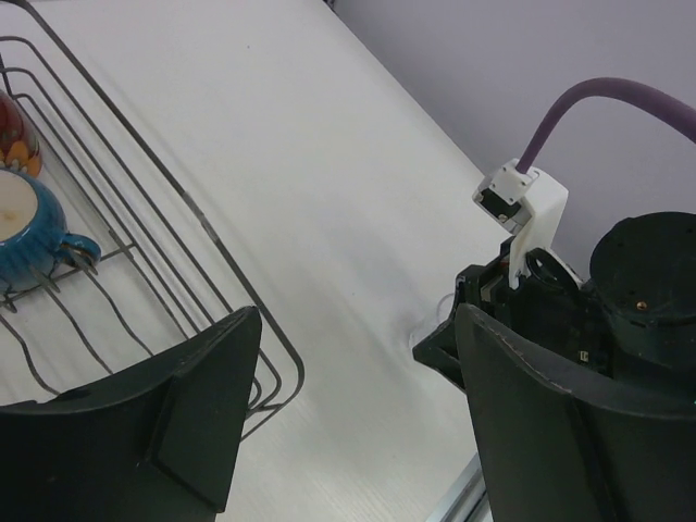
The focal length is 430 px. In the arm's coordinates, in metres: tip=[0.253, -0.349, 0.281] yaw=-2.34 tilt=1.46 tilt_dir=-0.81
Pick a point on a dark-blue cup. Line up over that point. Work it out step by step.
Dark-blue cup: at (37, 241)
Spot straight below the gripper: (239, 444)
Gap right in the picture: about -0.169 m
Gap up in the picture: about 0.105 m
Picture right, in the arm's axes = (cos(yaw), sin(yaw)) = (cos(-2.34), sin(-2.34)) = (-0.696, -0.718)
Picture up, in the arm's axes = (-sin(yaw), cos(yaw)) = (0.718, -0.696)
Move = gap right * picture right + gap up * picture up = -0.169 * (-0.696, -0.718) + 0.105 * (0.718, -0.696) = (0.193, 0.048) m
New position = tip + move = (0.253, -0.349) + (0.193, 0.048) = (0.446, -0.301) m
Length of the move = sqrt(0.193^2 + 0.048^2) = 0.199 m
Lined up before the move (within 0.02 m)? 0.199 >= 0.02, so no
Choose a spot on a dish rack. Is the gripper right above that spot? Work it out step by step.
Dish rack: at (168, 277)
Spot straight below the gripper: (239, 444)
Gap right in the picture: about -0.089 m
Gap up in the picture: about 0.138 m
Picture right, in the arm's axes = (cos(yaw), sin(yaw)) = (cos(-2.34), sin(-2.34)) = (-0.696, -0.718)
Picture up, in the arm's axes = (-sin(yaw), cos(yaw)) = (0.718, -0.696)
Move = gap right * picture right + gap up * picture up = -0.089 * (-0.696, -0.718) + 0.138 * (0.718, -0.696) = (0.161, -0.032) m
New position = tip + move = (0.253, -0.349) + (0.161, -0.032) = (0.414, -0.381) m
Length of the move = sqrt(0.161^2 + (-0.032)^2) = 0.164 m
Lined up (within 0.02 m)? 0.164 >= 0.02, so no
